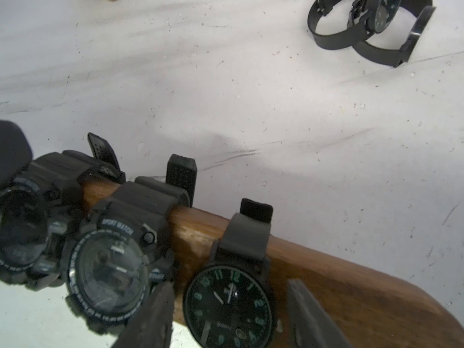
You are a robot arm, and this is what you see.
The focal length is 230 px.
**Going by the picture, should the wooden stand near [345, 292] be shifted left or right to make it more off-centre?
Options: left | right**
right

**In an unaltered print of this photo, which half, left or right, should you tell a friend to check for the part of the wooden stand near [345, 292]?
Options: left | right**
right

